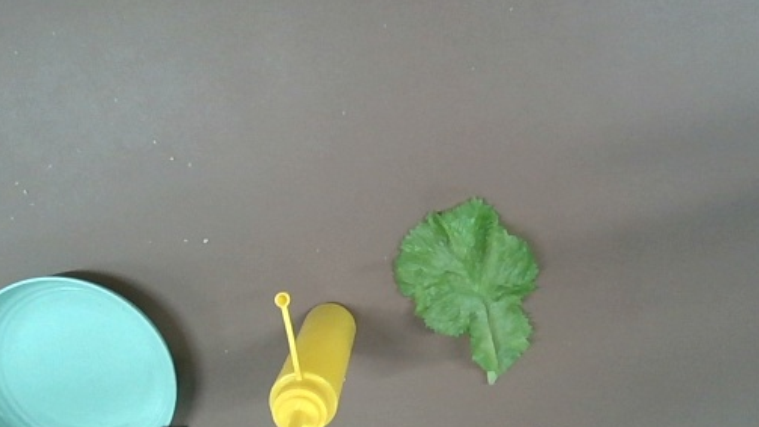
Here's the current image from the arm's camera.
The yellow squeeze bottle is where the mint-green plate at pixel [65, 365] has to end up. Which way does it move, left or right?
right
Does the mint-green plate at pixel [65, 365] need to move down or up in the image so that it reaches the lettuce leaf?
up
When the mint-green plate at pixel [65, 365] is moved to the lettuce leaf, does it go right or left in the photo?
right
